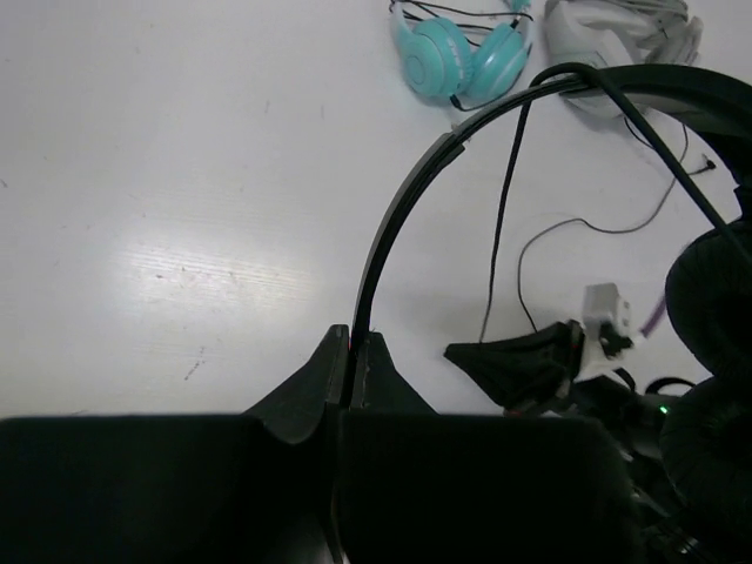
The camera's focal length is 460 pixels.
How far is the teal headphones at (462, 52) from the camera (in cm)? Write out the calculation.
Real size ≈ 14.9 cm
Edges: (398, 52), (528, 52)
Size in pixels = 528 - 398 = 130 px
Distance from the camera = focal length * real size / size in pixels = 460 * 14.9 / 130 = 52.7 cm
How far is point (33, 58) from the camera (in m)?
0.490
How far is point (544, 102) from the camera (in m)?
0.604
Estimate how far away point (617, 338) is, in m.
0.361
